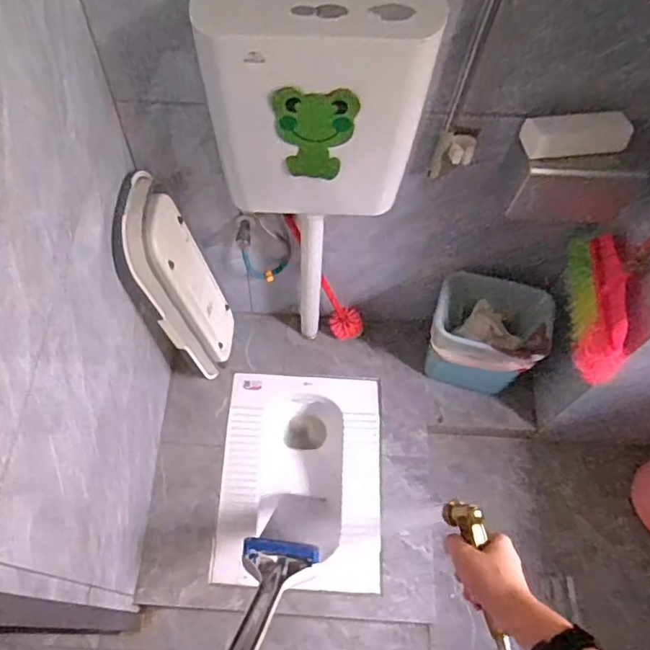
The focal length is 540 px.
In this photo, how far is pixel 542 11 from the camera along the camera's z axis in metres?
0.90

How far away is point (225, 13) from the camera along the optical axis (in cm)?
80.7

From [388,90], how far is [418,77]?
4.6 centimetres

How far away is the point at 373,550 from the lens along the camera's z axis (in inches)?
50.59

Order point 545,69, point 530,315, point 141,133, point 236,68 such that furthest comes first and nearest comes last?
point 530,315 > point 141,133 > point 545,69 > point 236,68

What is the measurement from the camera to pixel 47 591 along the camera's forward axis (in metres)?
0.77

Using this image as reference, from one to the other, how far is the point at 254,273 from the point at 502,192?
23.89 inches

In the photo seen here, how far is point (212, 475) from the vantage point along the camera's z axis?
1366mm

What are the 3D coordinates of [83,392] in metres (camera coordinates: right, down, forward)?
(-0.414, 0.116, 0.899)

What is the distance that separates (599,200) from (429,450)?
709 mm

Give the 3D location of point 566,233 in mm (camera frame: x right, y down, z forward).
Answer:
(522, -194, 1250)

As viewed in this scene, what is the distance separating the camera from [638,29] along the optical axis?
0.93 meters

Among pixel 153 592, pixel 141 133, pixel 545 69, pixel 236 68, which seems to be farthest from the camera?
pixel 153 592

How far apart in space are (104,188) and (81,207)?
0.11m

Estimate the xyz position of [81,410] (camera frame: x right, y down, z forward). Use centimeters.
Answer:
(-41.4, 14.5, 88.8)

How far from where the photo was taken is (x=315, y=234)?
1212 millimetres

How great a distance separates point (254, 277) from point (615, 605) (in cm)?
127.2

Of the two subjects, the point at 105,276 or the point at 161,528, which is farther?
the point at 161,528

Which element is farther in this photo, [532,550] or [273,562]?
[532,550]

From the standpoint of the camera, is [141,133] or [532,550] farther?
[532,550]

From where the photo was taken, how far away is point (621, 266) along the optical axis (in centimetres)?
111.7

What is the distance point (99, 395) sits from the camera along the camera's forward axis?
0.98m

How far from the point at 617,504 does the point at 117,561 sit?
1.26 m
